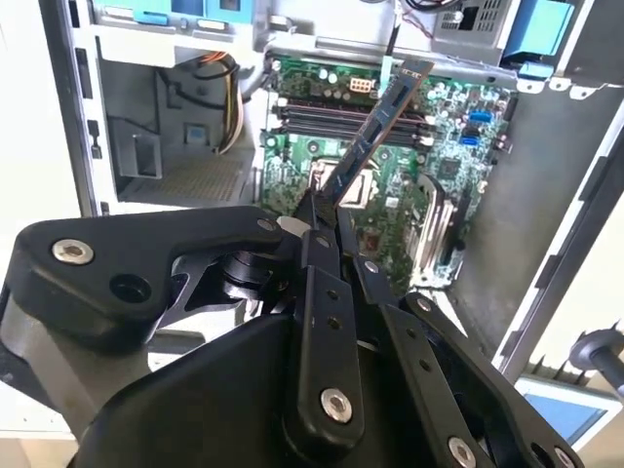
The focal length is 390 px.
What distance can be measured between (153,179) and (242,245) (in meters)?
0.233

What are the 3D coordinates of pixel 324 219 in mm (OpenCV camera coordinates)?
(5, -5, 146)

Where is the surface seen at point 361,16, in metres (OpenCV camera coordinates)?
(0.046, -0.201, 0.354)

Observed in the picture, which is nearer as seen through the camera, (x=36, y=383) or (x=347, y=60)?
(x=36, y=383)

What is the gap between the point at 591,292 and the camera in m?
0.520

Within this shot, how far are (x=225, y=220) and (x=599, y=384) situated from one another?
74.5 centimetres

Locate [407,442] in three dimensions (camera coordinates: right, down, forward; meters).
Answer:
(0.017, 0.037, 0.068)

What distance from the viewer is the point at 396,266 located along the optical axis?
1.435 ft

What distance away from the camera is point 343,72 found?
14.21 inches

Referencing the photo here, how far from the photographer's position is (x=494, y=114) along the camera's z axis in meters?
0.383

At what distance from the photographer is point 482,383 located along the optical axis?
90 millimetres

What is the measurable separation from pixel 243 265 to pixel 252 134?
1.025ft

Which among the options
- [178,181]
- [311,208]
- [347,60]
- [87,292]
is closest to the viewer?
[87,292]

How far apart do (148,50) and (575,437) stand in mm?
803

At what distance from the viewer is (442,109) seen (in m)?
0.379

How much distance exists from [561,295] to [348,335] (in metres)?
0.291

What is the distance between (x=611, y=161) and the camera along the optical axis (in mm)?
249

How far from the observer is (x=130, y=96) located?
11.10 inches

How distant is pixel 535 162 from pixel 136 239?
36.0 cm

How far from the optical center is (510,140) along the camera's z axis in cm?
38.4

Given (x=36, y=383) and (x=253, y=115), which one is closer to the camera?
(x=36, y=383)

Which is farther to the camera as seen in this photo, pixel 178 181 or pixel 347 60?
pixel 347 60

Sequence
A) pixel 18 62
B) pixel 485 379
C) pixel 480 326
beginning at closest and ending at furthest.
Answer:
pixel 485 379 < pixel 18 62 < pixel 480 326
